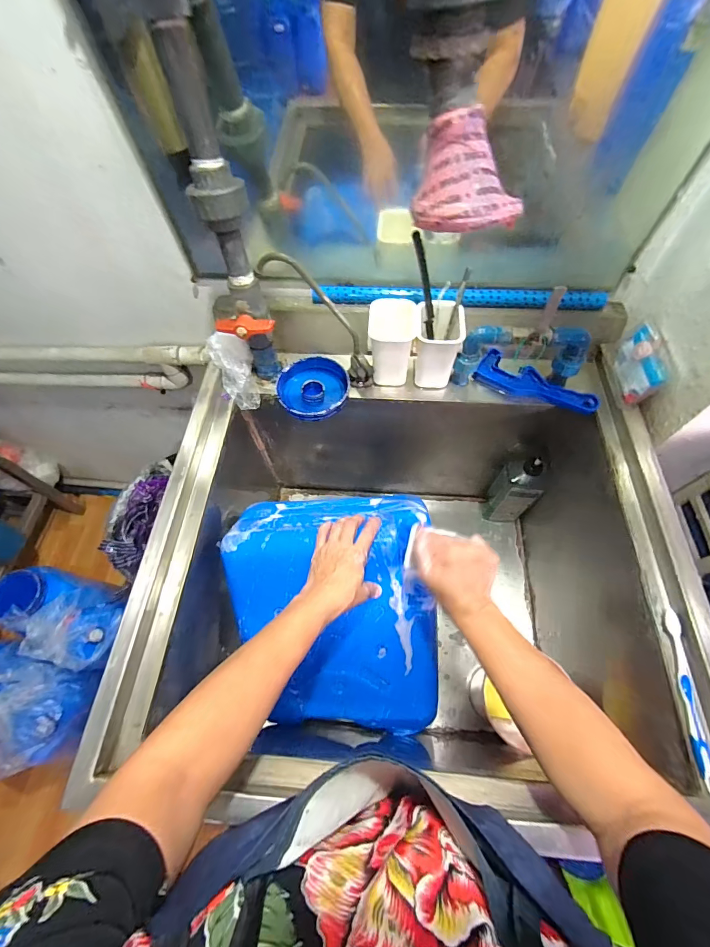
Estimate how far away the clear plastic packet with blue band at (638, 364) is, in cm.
58.9
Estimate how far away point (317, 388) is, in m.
0.64
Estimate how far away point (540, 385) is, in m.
0.63
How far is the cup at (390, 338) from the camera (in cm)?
62.3
